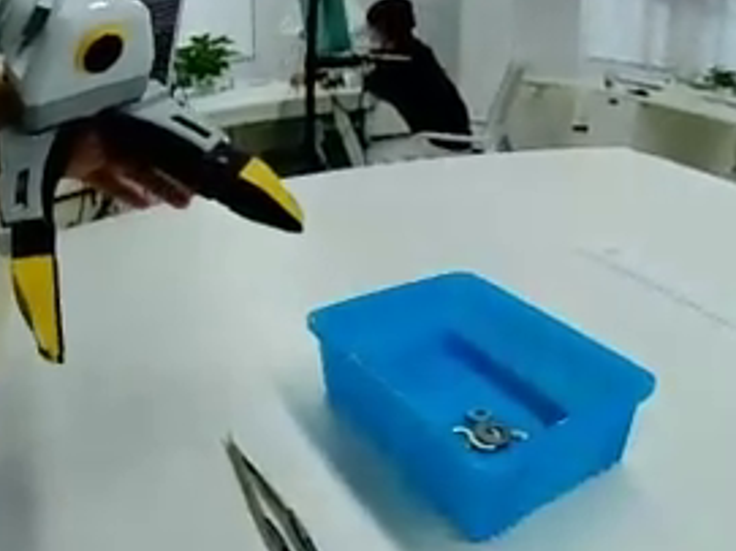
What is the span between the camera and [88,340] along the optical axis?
0.445m

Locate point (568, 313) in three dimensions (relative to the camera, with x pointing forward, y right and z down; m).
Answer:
(0.444, 0.161, 0.028)

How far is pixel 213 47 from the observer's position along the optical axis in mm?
3345

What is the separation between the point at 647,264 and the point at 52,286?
20.66 inches

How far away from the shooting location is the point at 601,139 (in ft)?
10.648

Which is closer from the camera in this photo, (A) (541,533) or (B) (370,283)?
(A) (541,533)

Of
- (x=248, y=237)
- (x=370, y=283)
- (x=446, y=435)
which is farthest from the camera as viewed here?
(x=248, y=237)

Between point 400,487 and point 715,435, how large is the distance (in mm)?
195

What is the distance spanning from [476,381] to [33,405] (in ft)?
1.034

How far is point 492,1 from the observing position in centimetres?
410.1

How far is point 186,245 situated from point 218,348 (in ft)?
0.869

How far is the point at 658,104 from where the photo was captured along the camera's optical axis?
2.838 meters

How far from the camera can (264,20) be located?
4065mm

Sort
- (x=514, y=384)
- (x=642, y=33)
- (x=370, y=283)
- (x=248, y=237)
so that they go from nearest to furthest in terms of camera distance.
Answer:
(x=514, y=384) → (x=370, y=283) → (x=248, y=237) → (x=642, y=33)

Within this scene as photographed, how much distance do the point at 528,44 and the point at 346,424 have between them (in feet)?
14.630

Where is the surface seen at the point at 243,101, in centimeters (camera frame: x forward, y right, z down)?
(252.4, -58.3, -80.6)

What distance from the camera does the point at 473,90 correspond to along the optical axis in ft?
14.672

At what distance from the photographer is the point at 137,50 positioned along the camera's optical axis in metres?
0.270

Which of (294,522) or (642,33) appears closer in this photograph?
(294,522)

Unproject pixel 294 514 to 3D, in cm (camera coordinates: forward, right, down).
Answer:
(26.0, -3.8, 11.3)

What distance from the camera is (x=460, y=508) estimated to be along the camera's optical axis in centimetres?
23.6

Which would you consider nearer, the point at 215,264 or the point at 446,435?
the point at 446,435

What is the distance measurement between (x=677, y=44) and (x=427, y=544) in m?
6.412
